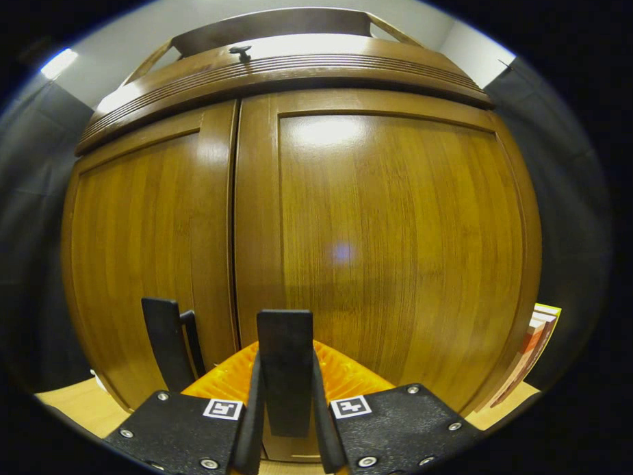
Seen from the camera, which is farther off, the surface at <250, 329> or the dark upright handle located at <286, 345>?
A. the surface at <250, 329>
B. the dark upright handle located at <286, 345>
A

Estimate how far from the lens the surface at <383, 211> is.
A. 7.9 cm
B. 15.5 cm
B

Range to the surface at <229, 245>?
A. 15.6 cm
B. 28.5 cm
A

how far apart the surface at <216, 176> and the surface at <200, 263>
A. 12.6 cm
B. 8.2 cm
B

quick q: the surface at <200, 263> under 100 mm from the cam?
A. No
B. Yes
A

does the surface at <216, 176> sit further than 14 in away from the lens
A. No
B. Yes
A

